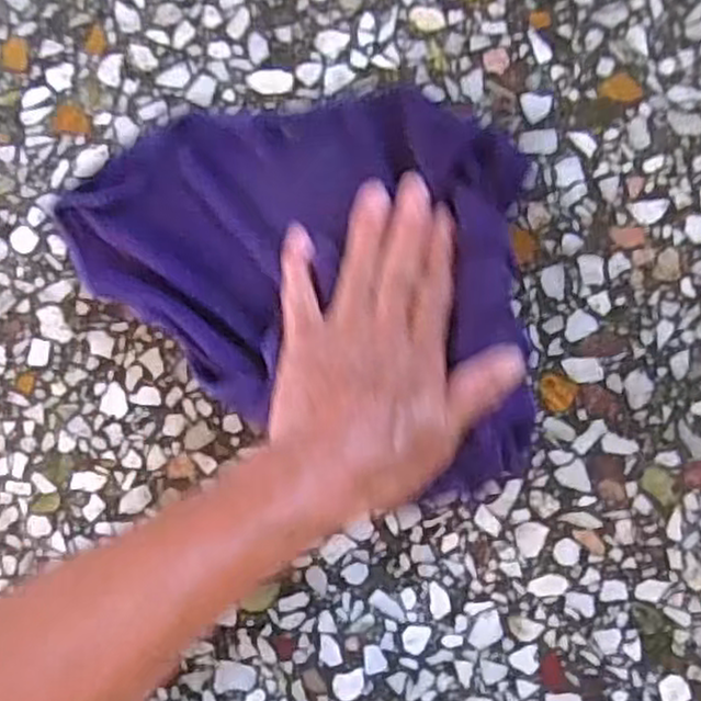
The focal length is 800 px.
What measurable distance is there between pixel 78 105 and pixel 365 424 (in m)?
0.241

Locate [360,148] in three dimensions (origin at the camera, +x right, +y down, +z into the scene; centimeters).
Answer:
(0.5, -10.7, 42.1)

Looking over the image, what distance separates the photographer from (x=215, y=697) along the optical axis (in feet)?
1.390

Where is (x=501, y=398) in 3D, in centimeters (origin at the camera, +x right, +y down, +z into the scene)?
(7.4, 2.4, 39.1)

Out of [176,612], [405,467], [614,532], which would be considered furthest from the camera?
[614,532]

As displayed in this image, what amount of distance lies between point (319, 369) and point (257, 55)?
178 mm

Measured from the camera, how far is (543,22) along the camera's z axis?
0.420 meters

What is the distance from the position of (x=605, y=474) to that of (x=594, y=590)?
60 mm

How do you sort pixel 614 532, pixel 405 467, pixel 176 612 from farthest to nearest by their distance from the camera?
pixel 614 532 → pixel 405 467 → pixel 176 612

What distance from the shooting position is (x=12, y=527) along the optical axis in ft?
1.428

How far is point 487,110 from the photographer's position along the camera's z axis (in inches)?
16.57

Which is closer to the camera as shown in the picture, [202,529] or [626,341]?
[202,529]

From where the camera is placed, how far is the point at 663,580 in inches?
16.02

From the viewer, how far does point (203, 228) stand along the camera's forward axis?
1.393ft

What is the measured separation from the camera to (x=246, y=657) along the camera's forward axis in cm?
42.3

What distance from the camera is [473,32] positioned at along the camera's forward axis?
42.3cm

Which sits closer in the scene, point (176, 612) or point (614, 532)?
point (176, 612)

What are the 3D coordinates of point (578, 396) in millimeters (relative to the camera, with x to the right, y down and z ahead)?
(118, 24, 413)

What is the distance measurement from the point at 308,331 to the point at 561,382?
0.436 ft

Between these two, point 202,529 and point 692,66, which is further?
point 692,66

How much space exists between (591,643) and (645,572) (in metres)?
0.046

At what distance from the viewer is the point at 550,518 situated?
411 millimetres

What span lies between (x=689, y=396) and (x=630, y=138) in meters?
0.136
